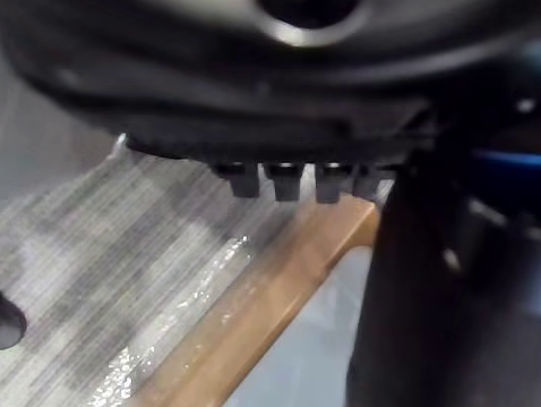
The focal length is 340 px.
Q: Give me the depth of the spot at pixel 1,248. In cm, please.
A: 58.7
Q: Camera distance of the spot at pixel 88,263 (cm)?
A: 63.5
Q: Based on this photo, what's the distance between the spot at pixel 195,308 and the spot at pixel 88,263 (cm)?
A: 20.9
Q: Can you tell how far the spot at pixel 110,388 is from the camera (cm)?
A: 70.0
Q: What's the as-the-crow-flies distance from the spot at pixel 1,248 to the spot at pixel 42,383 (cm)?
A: 26.2
